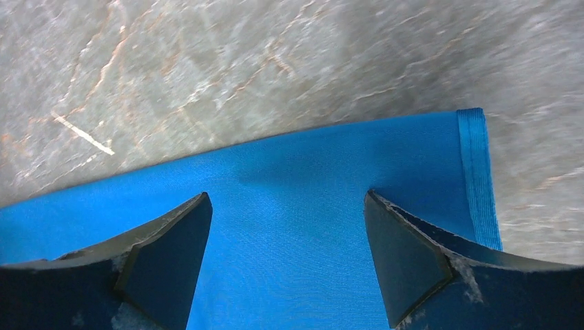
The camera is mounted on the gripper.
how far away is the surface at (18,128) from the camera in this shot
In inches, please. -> Approximately 10.0 in.
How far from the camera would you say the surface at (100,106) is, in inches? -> Approximately 8.4 in.
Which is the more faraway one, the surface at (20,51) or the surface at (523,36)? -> The surface at (20,51).
